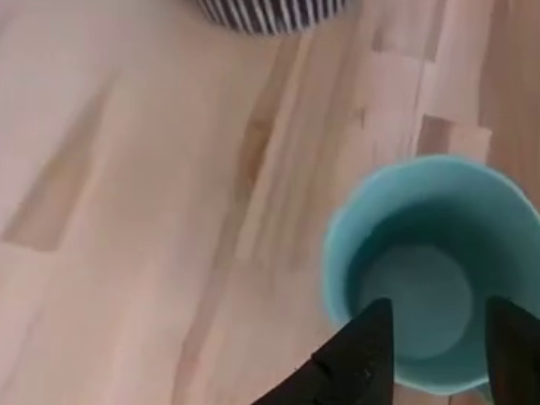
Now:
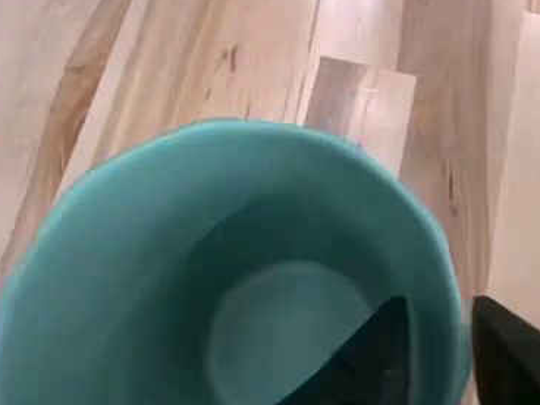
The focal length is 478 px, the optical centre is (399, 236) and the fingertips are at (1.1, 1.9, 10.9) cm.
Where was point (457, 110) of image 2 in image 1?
[521, 156]
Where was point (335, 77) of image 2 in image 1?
[434, 130]
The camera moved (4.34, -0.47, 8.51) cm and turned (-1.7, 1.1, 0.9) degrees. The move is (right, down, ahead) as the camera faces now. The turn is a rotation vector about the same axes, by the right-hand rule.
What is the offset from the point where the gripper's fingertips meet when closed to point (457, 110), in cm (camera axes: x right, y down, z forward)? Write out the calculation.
In image 1: (521, 156)
Lens distortion: small
Without the rotation = (521, 156) rotated by (1.7, -1.1, -0.9) degrees = (511, 140)
Disparity in x = 511 - 457 = 54 px
Pixels from centre = 511 - 399 = 112 px
Depth = (focal length · move right - pixels from centre · move ahead) / disparity = (478 · 4.34 - 112 · 8.51) / 54 = (2074.52 - 953.12) / 54 = 1121.4 / 54 = 20.8 cm
Right of the camera = (x - centre x) · depth / focal length = (457 - 399) · 20.8 / 478 = 2.5 cm
Down from the camera = (y - centre y) · depth / focal length = (110 - 236) · 20.8 / 478 = -5.5 cm
Offset = (right, down, depth) - fingertips = (2.5, -5.5, 20.8) - (1.1, 1.9, 10.9) = (1.4, -7.4, 9.9) cm
Between the fingers? no
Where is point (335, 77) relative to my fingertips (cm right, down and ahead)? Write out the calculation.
In image 1: (434, 130)
Lens distortion: small
Without the rotation = (434, 130) rotated by (1.7, -1.1, -0.9) degrees = (423, 115)
Disparity in x = 423 - 335 = 88 px
Pixels from centre = 423 - 399 = 24 px
Depth = (focal length · move right - pixels from centre · move ahead) / disparity = (478 · 4.34 - 24 · 8.51) / 88 = (2074.52 - 204.24) / 88 = 1870.28 / 88 = 21.3 cm
Right of the camera = (x - centre x) · depth / focal length = (335 - 399) · 21.3 / 478 = -2.9 cm
Down from the camera = (y - centre y) · depth / focal length = (77 - 236) · 21.3 / 478 = -7.1 cm
Offset = (right, down, depth) - fingertips = (-2.9, -7.1, 21.3) - (1.1, 1.9, 10.9) = (-4.0, -9.0, 10.4) cm
Between the fingers? no
